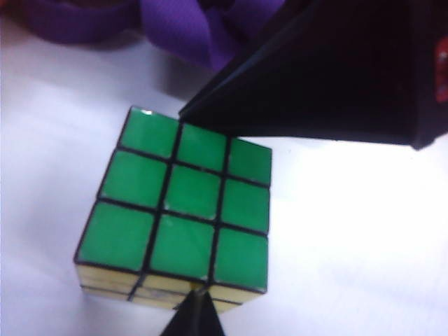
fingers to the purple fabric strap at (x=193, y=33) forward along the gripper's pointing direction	0.101 m
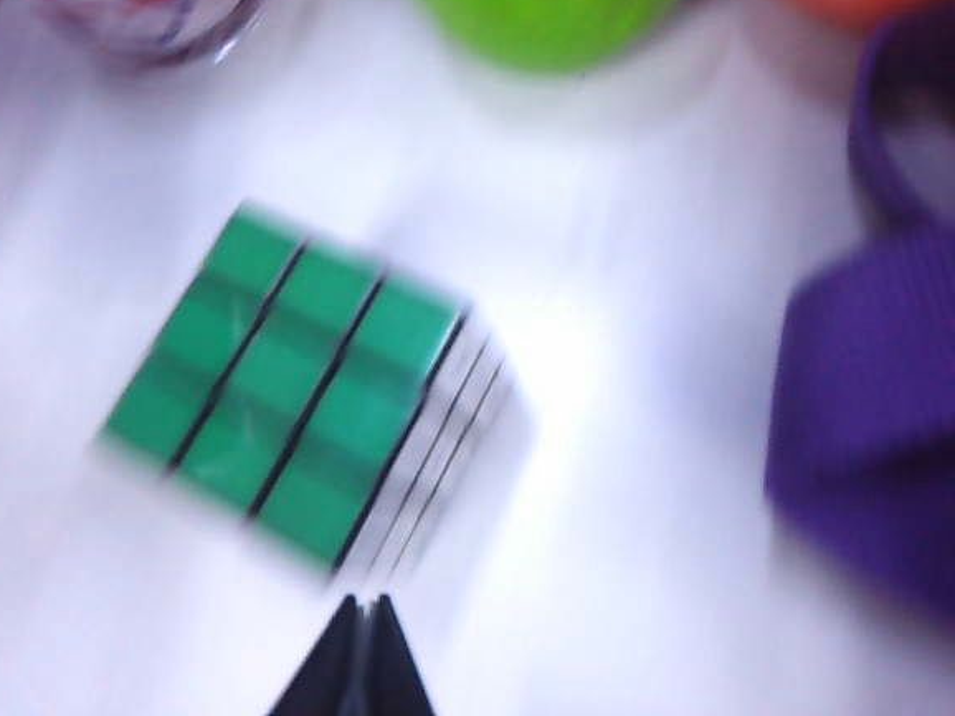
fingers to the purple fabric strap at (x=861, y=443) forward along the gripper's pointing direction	0.034 m
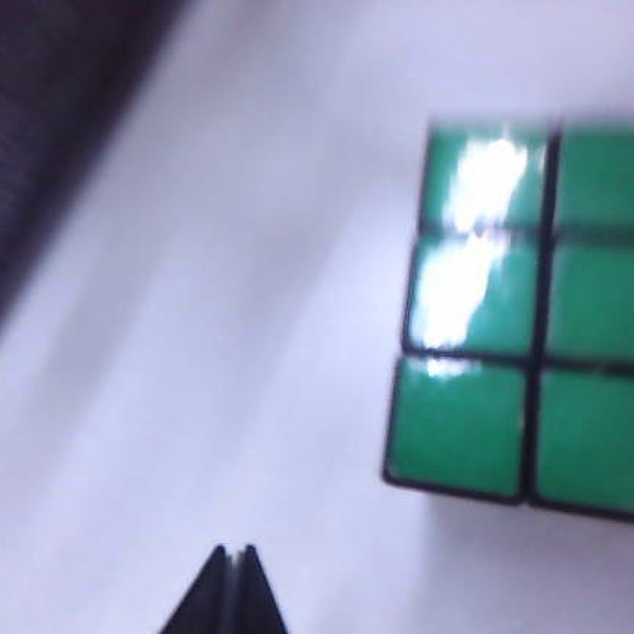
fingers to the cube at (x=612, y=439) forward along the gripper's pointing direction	0.006 m
